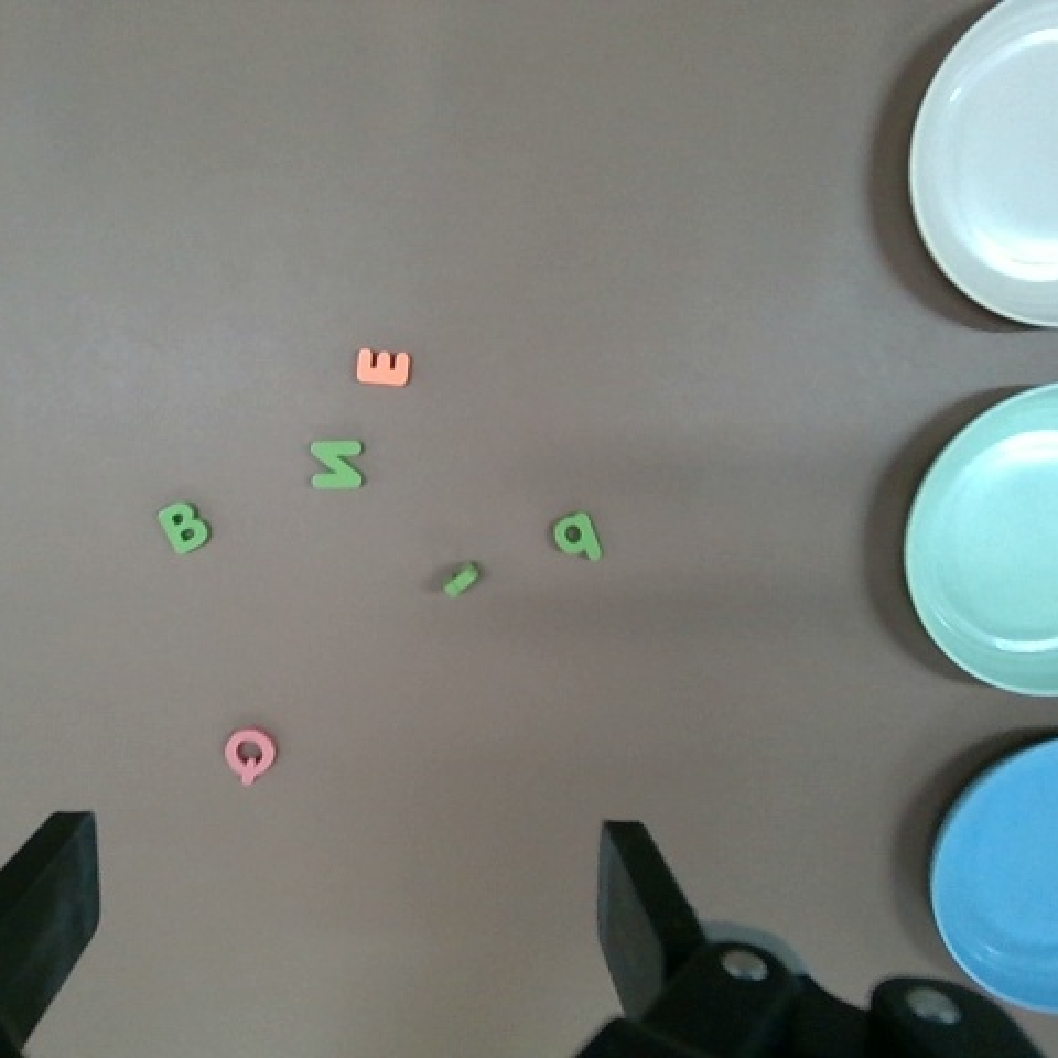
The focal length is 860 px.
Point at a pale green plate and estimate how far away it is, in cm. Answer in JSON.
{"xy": [1006, 512], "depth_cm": 54.4}
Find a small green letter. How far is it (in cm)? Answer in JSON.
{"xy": [184, 527], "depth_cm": 55.1}
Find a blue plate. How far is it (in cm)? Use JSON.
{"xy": [1017, 871], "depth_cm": 57.9}
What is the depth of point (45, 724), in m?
0.578
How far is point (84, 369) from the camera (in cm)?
54.2
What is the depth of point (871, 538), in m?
0.552
